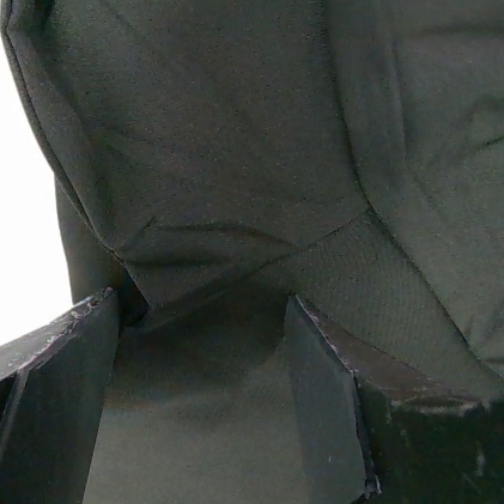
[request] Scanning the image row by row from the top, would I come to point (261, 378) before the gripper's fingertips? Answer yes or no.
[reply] No
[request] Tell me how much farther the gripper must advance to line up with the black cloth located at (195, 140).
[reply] Roughly 3 centimetres
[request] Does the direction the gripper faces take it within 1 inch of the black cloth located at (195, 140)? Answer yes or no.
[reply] No
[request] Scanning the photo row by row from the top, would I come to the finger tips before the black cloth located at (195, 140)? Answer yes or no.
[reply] No
